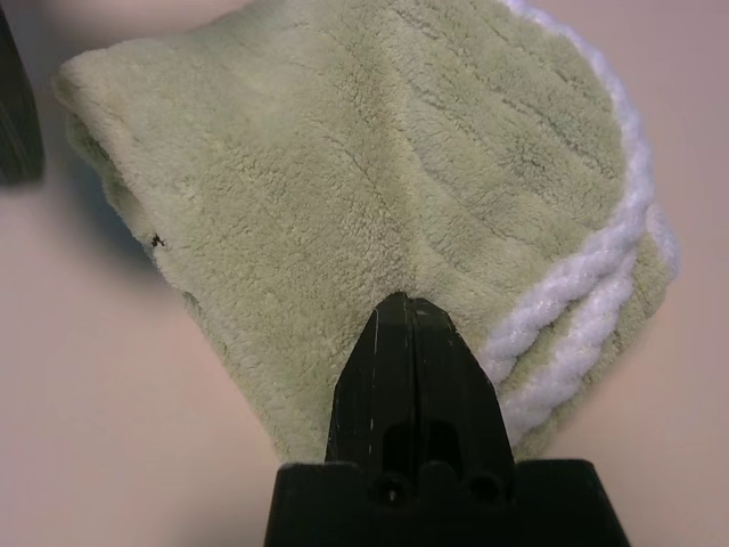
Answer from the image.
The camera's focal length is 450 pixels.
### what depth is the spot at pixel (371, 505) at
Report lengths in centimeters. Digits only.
6.1

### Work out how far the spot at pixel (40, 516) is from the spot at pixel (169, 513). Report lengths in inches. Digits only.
1.2

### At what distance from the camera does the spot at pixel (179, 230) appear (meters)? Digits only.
0.125

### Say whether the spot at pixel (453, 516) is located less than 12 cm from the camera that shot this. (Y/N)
Y

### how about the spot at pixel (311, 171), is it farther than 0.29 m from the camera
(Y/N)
N

